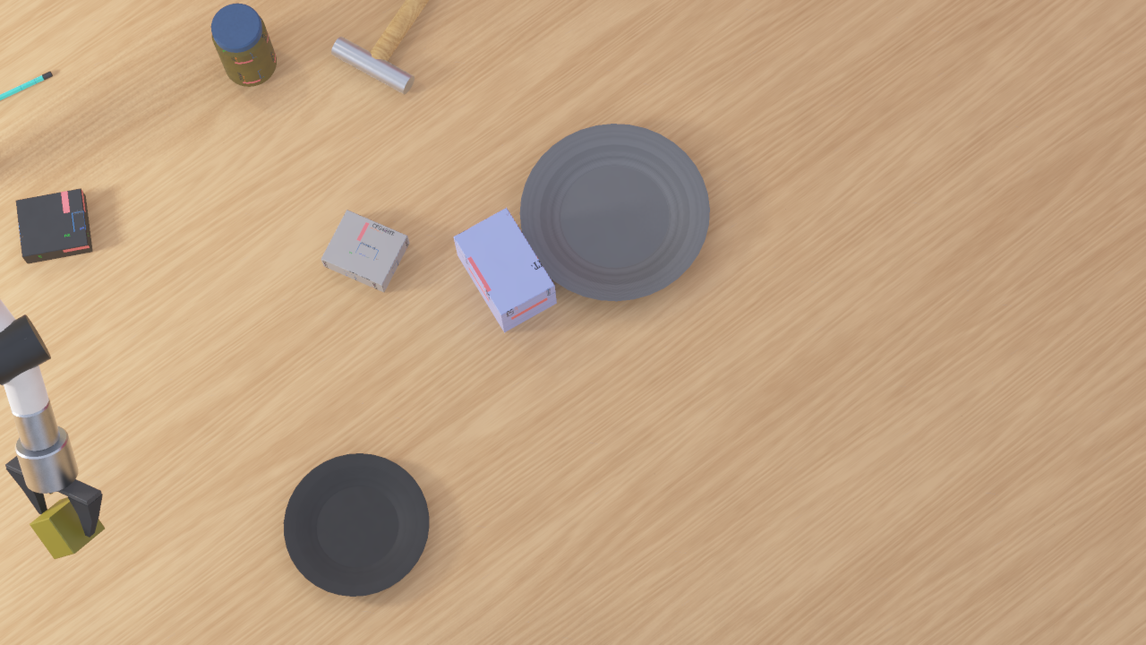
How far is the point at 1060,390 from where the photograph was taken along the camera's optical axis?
8.743 ft

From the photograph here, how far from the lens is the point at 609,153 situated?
2768 millimetres

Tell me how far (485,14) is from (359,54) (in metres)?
0.175

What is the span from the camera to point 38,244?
8.966ft

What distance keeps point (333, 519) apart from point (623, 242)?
497mm

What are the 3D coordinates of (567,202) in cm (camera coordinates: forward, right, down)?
(275.5, -0.7, -15.0)

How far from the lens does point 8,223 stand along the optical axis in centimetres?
277.2

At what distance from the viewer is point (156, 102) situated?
2818 millimetres

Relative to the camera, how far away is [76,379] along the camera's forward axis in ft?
8.873

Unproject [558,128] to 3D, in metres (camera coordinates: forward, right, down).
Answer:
(2.791, -0.019, -0.247)

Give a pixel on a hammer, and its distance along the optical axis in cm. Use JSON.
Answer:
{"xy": [383, 49], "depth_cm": 280.5}

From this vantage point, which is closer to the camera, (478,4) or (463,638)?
(463,638)

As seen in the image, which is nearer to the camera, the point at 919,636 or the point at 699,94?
the point at 919,636

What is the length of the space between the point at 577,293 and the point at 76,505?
0.681 meters

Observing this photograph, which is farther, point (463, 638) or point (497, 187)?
point (497, 187)

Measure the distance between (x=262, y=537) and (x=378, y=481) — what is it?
0.154 meters

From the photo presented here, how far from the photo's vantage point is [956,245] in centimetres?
272.7

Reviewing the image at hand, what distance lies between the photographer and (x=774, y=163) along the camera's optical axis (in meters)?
2.768
